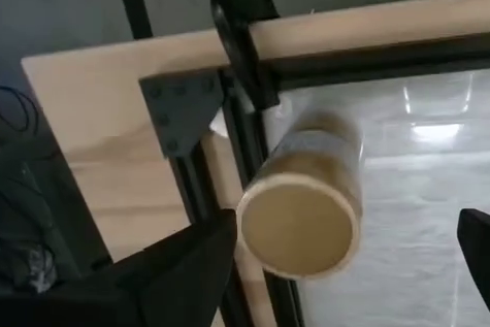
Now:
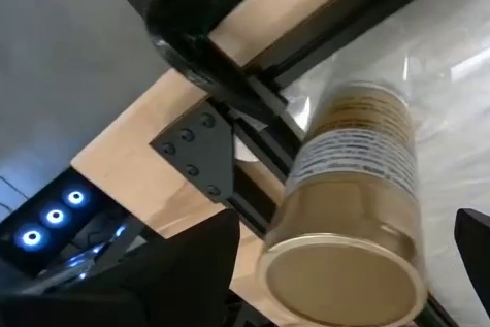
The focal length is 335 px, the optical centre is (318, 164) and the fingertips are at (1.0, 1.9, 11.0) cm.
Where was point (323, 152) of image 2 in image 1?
[314, 139]
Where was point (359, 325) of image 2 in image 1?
[290, 269]
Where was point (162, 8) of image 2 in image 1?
out of view
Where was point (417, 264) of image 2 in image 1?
[359, 222]
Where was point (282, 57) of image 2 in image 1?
[292, 69]
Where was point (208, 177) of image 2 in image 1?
[174, 132]
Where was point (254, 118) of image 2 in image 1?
[251, 101]
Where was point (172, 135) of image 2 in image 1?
[165, 83]
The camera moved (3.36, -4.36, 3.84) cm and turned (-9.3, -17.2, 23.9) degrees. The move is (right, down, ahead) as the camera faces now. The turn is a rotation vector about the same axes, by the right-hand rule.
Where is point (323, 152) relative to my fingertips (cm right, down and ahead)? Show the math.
In image 1: (314, 139)
Lens distortion: small
Without the rotation = (314, 139) rotated by (9.3, 17.2, -23.9) degrees = (393, 65)
Disparity in y = 65 - 152 = -87 px
Pixels from centre = 65 - 164 = -99 px
Depth = (focal length * move down - pixels from centre * move ahead) / disparity = (335 * (-4.36) - (-99) * 3.84) / (-87) = (-1460.6 - (-380.16)) / (-87) = -1080.44 / (-87) = 12.4 cm
Right of the camera = (x - centre x) * depth / focal length = (323 - 318) * 12.4 / 335 = 0.2 cm
Down from the camera = (y - centre y) * depth / focal length = (152 - 164) * 12.4 / 335 = -0.4 cm
Offset = (right, down, depth) - fingertips = (0.2, -0.4, 12.4) - (1.0, 1.9, 11.0) = (-0.8, -2.3, 1.4) cm
Between the fingers? no
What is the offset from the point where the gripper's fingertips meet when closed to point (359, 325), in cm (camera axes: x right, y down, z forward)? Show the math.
In image 1: (290, 269)
Lens distortion: small
Without the rotation = (290, 269) rotated by (9.3, 17.2, -23.9) degrees = (423, 197)
Disparity in y = 197 - 325 = -128 px
Pixels from centre = 197 - 164 = 33 px
Depth = (focal length * move down - pixels from centre * move ahead) / disparity = (335 * (-4.36) - 33 * 3.84) / (-128) = (-1460.6 - 126.72) / (-128) = -1587.32 / (-128) = 12.4 cm
Right of the camera = (x - centre x) * depth / focal length = (359 - 318) * 12.4 / 335 = 1.5 cm
Down from the camera = (y - centre y) * depth / focal length = (325 - 164) * 12.4 / 335 = 6.0 cm
Offset = (right, down, depth) - fingertips = (1.5, 6.0, 12.4) - (1.0, 1.9, 11.0) = (0.5, 4.1, 1.4) cm
Between the fingers? no
